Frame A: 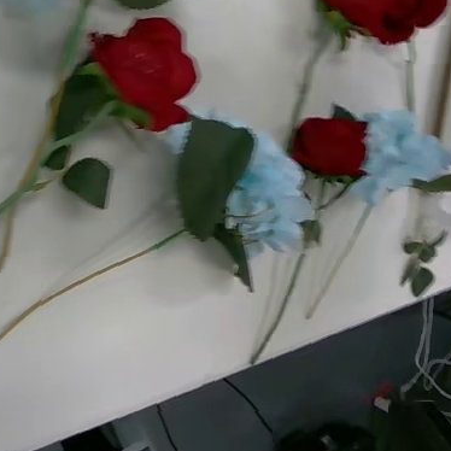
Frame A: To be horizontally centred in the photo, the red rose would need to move right.
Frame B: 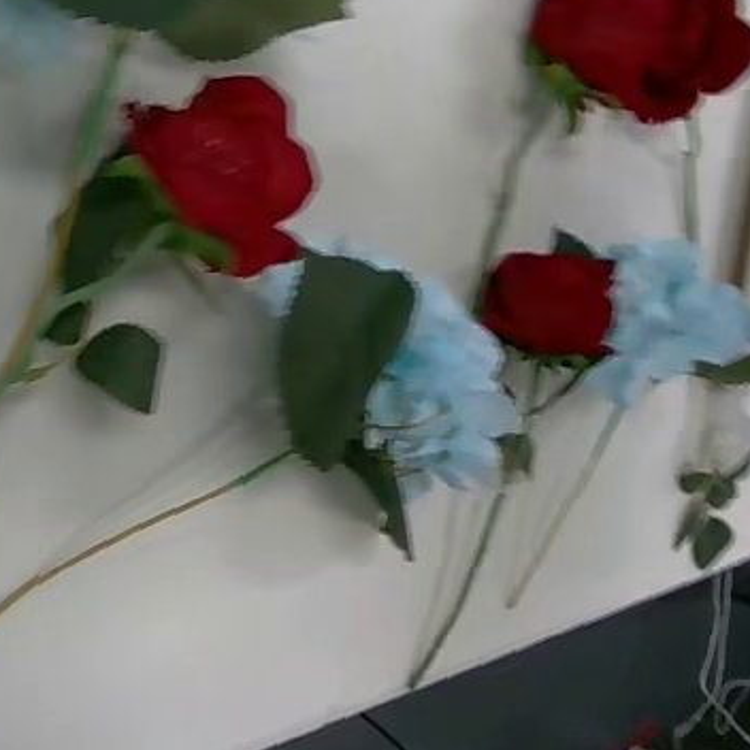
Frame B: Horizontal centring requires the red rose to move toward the right.
